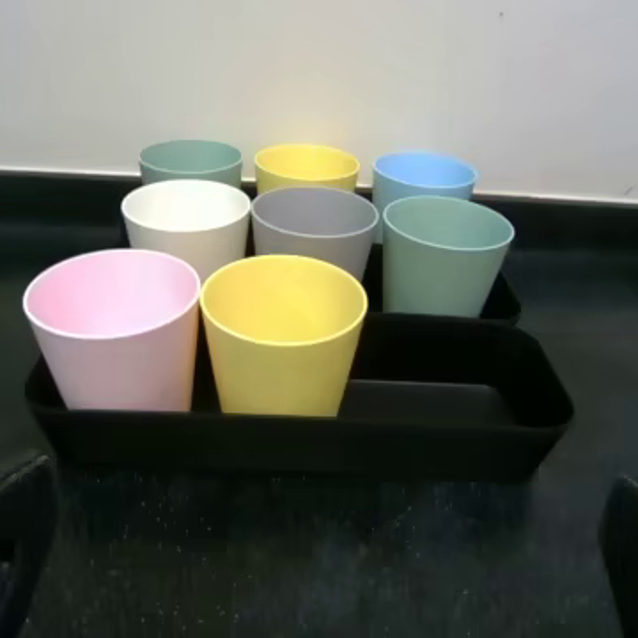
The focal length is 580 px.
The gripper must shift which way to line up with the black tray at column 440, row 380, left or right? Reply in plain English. Relative to my fingers, the black tray at column 440, row 380 is on my right.
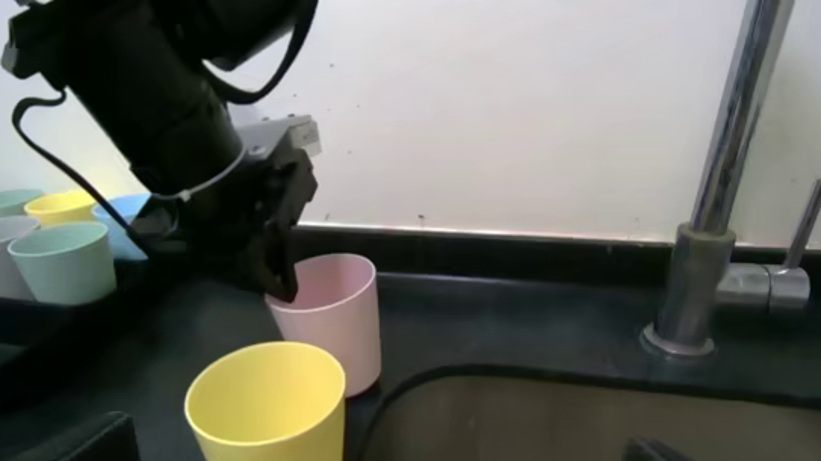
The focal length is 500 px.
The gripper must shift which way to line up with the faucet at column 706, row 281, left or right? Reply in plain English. Relative to my fingers, the faucet at column 706, row 281 is on my right.
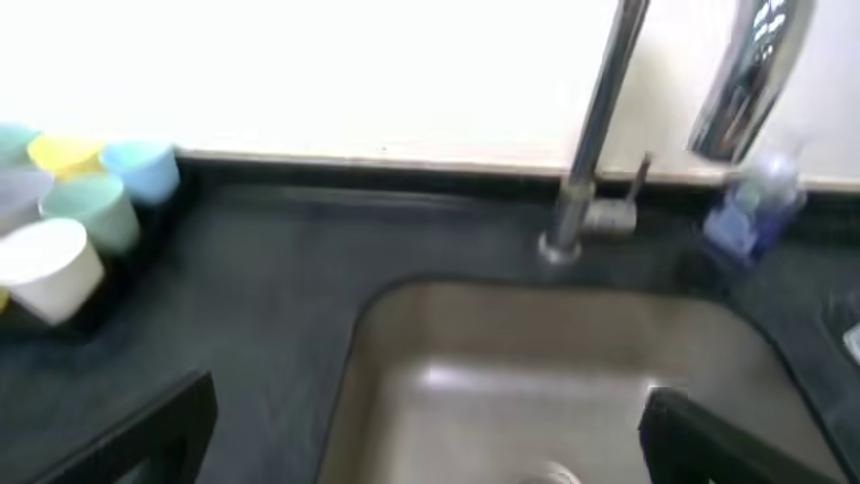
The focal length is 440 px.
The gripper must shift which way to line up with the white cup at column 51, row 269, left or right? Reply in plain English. Relative to my fingers, the white cup at column 51, row 269 is on my left.
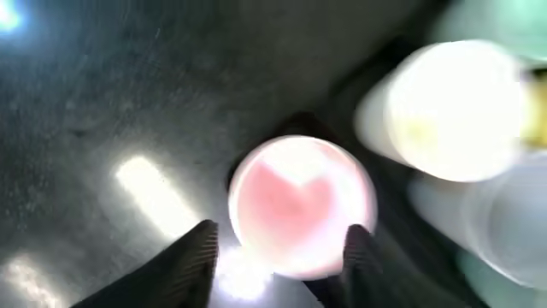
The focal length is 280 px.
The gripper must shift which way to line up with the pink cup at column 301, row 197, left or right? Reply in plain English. Relative to my fingers, the pink cup at column 301, row 197 is on my right.
